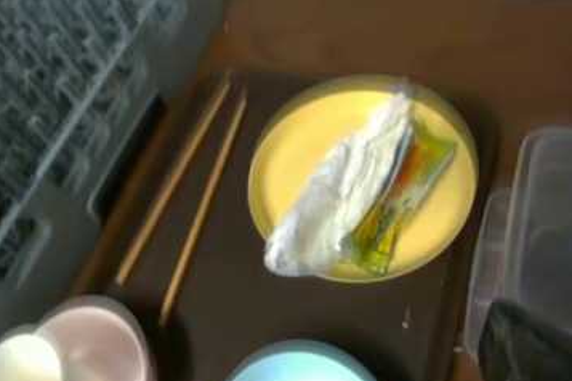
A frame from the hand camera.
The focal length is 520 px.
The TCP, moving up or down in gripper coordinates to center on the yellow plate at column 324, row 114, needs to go 4 inches down.
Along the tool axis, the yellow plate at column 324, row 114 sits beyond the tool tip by 15 inches.
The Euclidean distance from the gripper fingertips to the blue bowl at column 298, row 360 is 12 inches.
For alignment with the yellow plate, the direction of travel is right.
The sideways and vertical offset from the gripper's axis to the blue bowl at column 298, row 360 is 2 inches right and 9 inches down.
